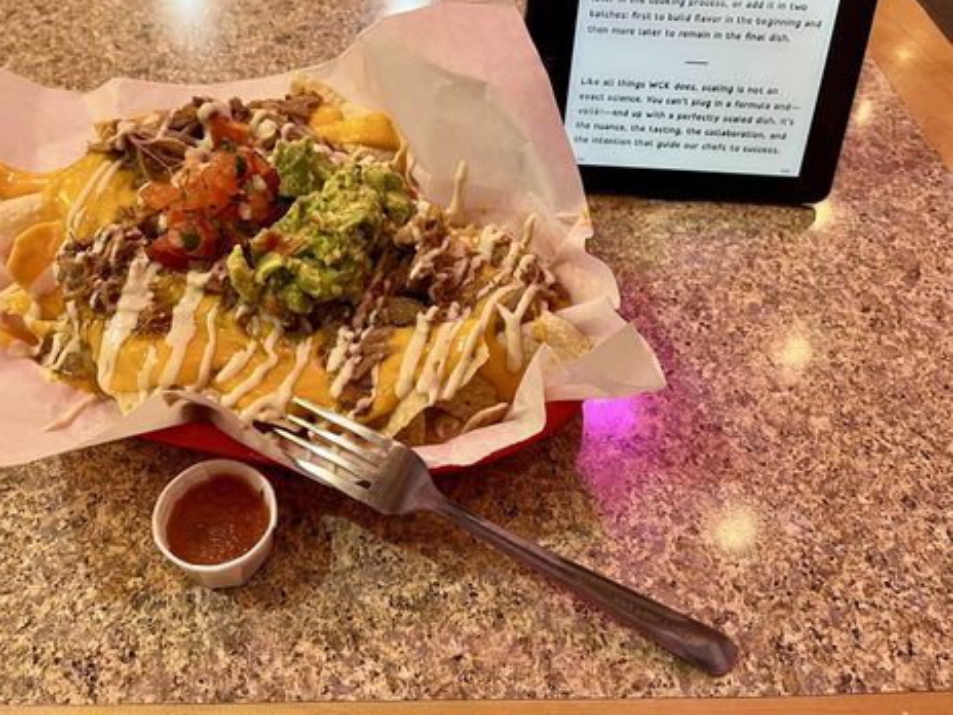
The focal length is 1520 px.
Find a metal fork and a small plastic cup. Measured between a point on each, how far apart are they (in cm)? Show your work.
Metal fork: pixel (415, 490), depth: about 55.2 cm
Small plastic cup: pixel (226, 568), depth: about 53.7 cm
Difference across the image: about 7.2 cm
Depth difference = 55.2 - 53.7 = 1.5 cm
Distance = sqrt(difference across the image^2 + depth difference^2) = sqrt(7.2^2 + 1.5^2) = 7.4 cm
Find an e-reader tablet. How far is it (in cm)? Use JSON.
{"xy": [703, 64], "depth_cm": 68.0}
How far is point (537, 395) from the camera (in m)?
0.565
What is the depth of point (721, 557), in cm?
56.0
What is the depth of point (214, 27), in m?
0.858
